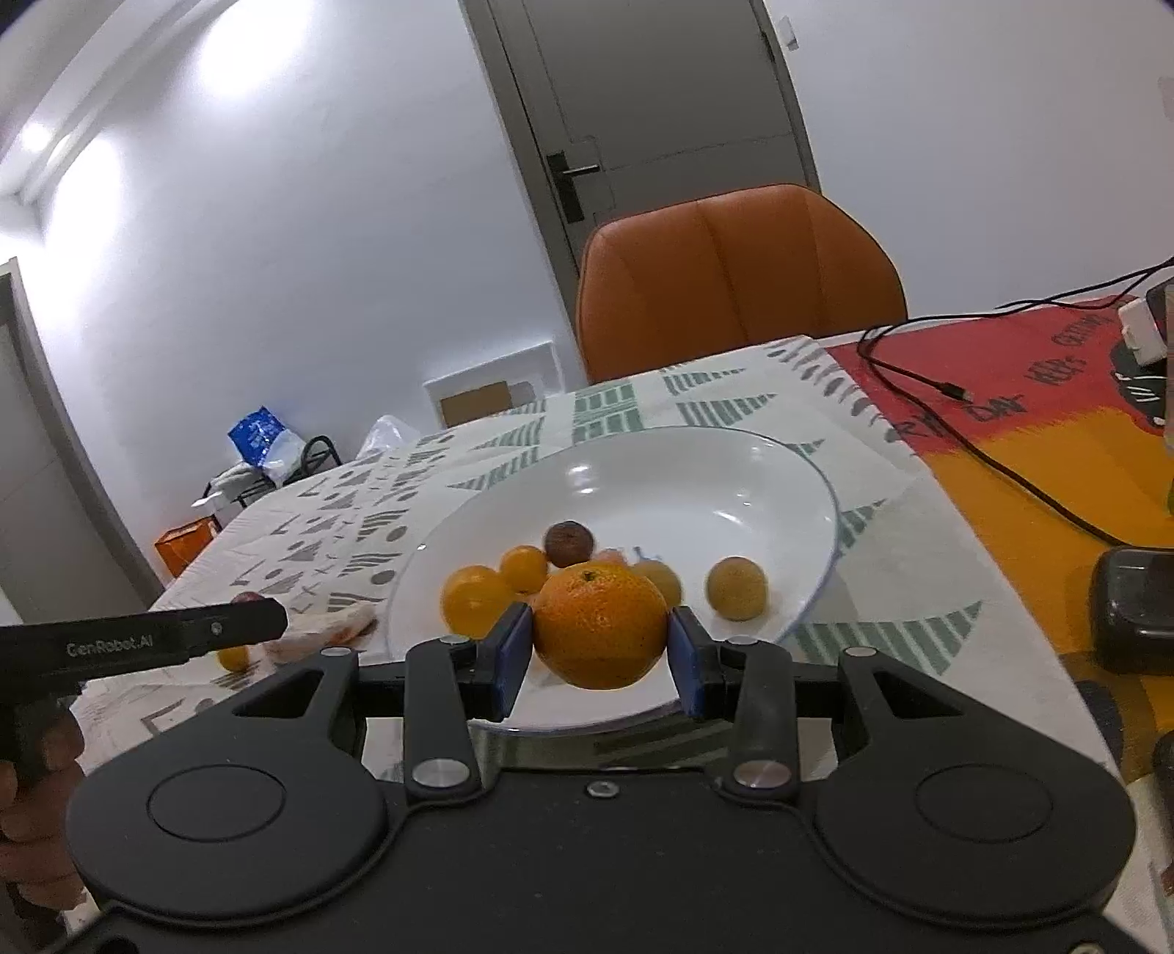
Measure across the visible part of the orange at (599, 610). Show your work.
Physical size ≈ 3.1 cm
Opposite edges: (599, 560), (599, 690)
Size in the image = 690 − 560 = 130 px
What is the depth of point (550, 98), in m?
1.352
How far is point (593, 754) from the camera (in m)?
0.184
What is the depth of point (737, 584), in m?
0.206
